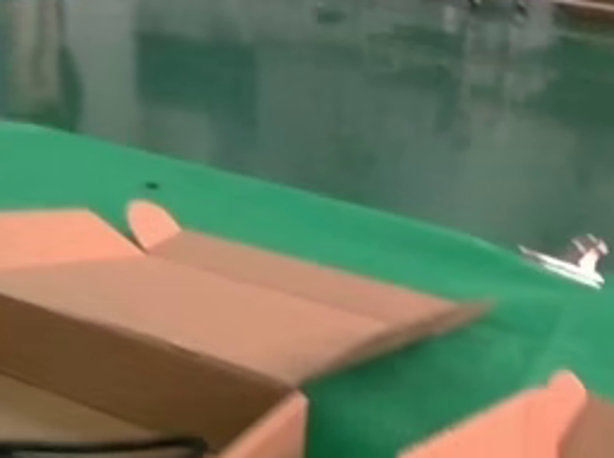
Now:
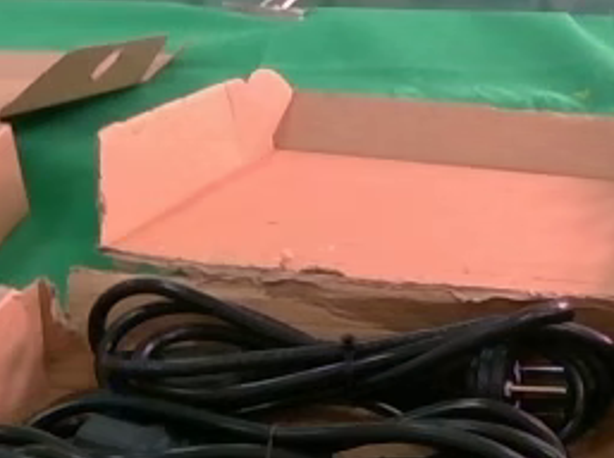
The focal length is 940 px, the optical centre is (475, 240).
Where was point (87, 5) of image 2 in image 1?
[390, 221]
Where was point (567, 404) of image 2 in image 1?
out of view
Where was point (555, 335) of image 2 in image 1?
out of view
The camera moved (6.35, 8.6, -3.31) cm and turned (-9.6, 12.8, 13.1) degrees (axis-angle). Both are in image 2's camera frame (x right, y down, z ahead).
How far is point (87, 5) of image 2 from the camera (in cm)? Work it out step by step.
Match in image 1: (390, 221)
Lens distortion: small
Without the rotation = (390, 221) rotated by (9.6, -12.8, -13.1) degrees = (147, 104)
Shift in y = 104 - 5 = 99 px
Pixels from centre = 104 - 240 = -136 px
Depth = (focal length × move down - pixels from centre × move ahead) / shift = (940 × 8.6 - (-136) × (-3.31)) / 99 = (8084 - 450.16) / 99 = 7633.84 / 99 = 77.1 cm
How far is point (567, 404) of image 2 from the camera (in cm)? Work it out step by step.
Match in image 1: out of view, so can't triangulate
Estimated depth ≈ 33.3 cm
